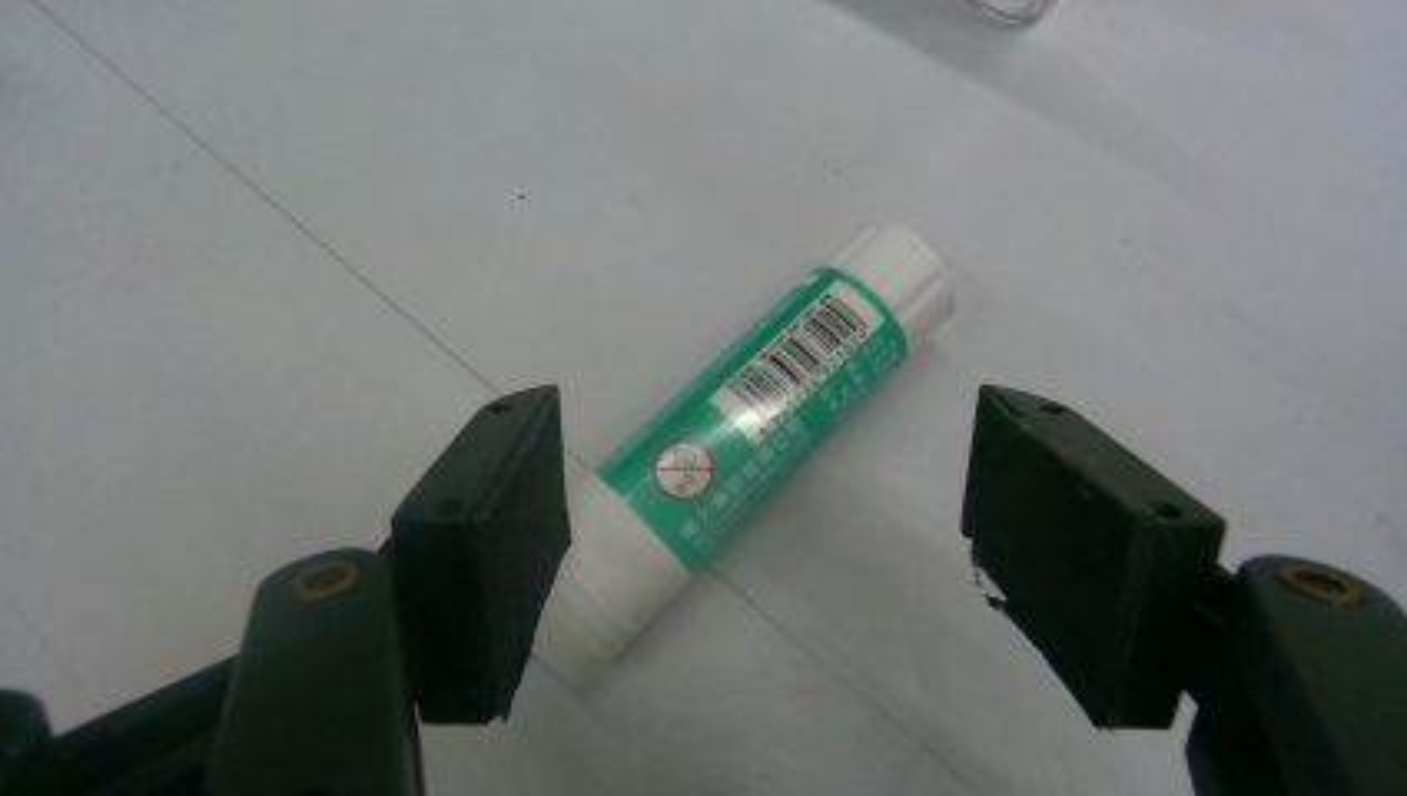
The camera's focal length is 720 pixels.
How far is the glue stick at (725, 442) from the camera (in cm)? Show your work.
Real size ~ 2.3 cm
Edge pixels: (679, 396), (772, 490)
Apparent size = sqrt((772 - 679)**2 + (490 - 396)**2) = 132 px
Distance = focal length * real size / apparent size = 720 * 2.3 / 132 = 12.5 cm
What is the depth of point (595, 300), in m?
0.156
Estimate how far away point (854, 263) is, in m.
0.130
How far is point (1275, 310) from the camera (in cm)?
15.0
